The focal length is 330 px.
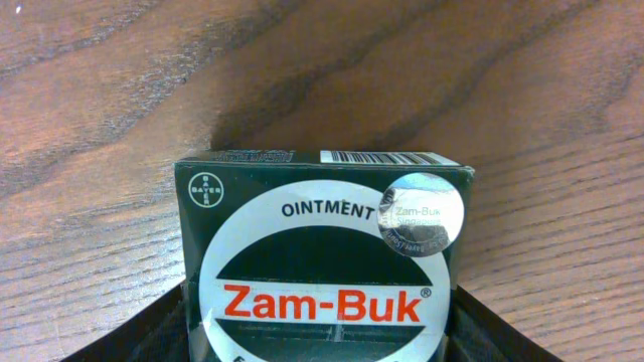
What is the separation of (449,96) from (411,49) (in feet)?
0.052

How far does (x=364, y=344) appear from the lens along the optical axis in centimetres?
7.5

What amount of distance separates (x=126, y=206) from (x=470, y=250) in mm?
103

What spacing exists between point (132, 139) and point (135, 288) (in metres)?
0.047

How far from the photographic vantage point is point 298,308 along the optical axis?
2.88 inches

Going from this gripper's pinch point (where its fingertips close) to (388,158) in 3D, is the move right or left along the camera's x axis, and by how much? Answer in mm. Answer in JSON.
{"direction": "right", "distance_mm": 17}

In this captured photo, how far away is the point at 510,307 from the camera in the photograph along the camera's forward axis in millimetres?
100

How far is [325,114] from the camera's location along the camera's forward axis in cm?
8.9

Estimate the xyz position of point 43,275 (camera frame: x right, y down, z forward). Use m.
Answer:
(-0.086, 0.030, 0.101)

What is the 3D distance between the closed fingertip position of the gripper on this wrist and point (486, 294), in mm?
52

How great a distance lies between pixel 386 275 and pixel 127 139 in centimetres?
7.8

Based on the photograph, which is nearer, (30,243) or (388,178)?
(388,178)

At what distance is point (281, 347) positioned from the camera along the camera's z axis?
7.5cm

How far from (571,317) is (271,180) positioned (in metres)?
0.103

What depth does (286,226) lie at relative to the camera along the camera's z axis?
70 mm

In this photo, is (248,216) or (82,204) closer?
(248,216)

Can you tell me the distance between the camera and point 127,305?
103mm

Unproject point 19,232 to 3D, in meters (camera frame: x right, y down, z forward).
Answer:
(-0.091, 0.016, 0.098)

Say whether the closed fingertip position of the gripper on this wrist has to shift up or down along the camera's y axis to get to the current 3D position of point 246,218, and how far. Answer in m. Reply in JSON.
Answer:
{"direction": "up", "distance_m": 0.026}

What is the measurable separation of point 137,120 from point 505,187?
4.13 inches

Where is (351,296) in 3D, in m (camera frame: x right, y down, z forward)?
(0.007, 0.026, 0.073)

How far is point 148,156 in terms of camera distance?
92 mm

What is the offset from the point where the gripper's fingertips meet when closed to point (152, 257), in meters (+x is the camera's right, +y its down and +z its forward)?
(-0.051, -0.011, 0.004)

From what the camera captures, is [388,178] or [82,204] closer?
[388,178]

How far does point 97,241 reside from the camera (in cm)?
9.8
